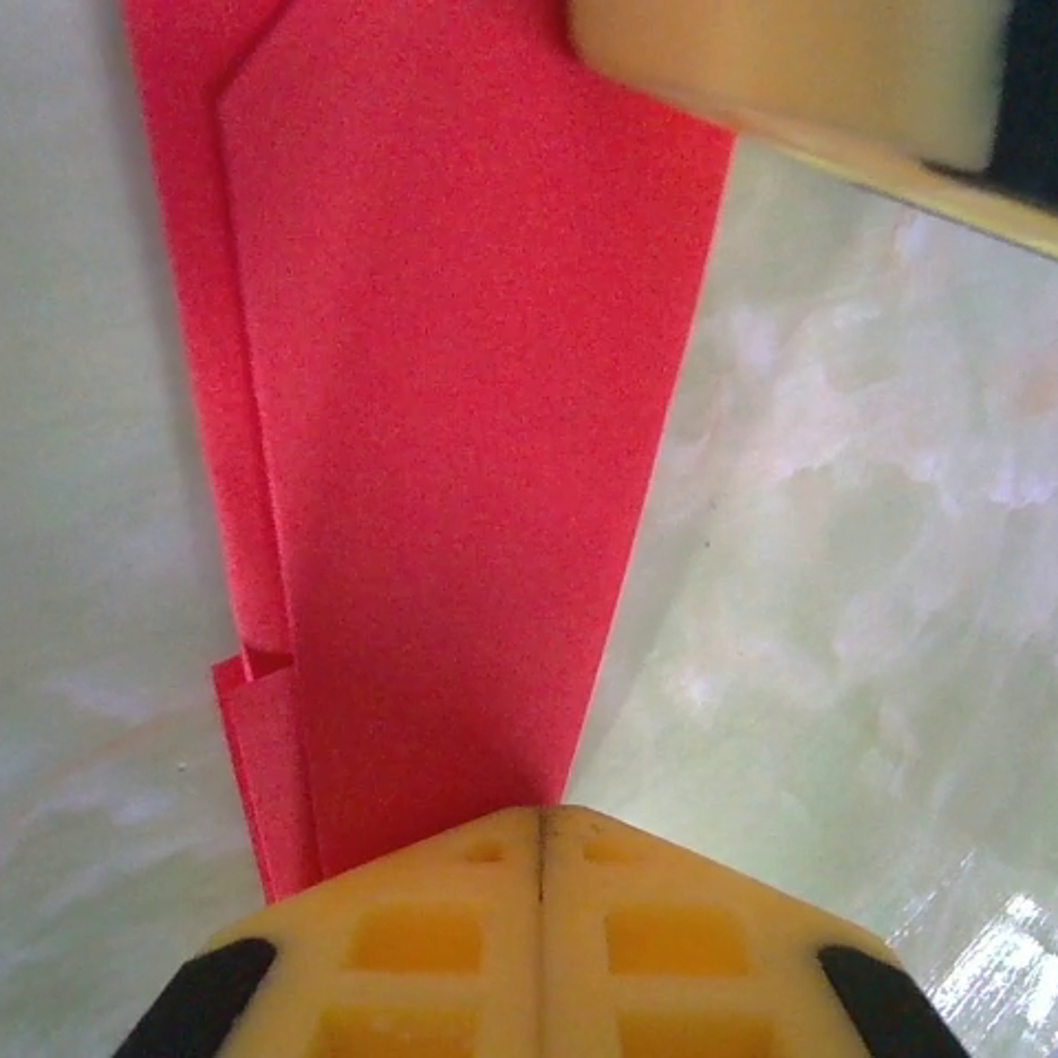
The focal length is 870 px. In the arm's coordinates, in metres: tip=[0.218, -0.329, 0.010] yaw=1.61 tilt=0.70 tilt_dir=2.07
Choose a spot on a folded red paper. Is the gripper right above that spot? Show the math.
Folded red paper: at (455, 441)
Spot straight below the gripper: (541, 799)
Gap right in the image: about -0.012 m
Gap up in the image: about 0.041 m
Image right, in the arm's axes = (cos(yaw), sin(yaw)) = (cos(1.61), sin(1.61)) = (-0.039, 0.999)
Image up, in the arm's axes = (-sin(yaw), cos(yaw)) = (-0.999, -0.039)
Move = gap right * image right + gap up * image up = -0.012 * (-0.039, 0.999) + 0.041 * (-0.999, -0.039) = (-0.040, -0.014) m
Goal = tip + move = (0.218, -0.329) + (-0.040, -0.014) = (0.178, -0.343) m
Distance to move = sqrt((-0.040)^2 + (-0.014)^2) = 0.042 m
Lined up (within 0.02 m)? 0.042 >= 0.02, so no
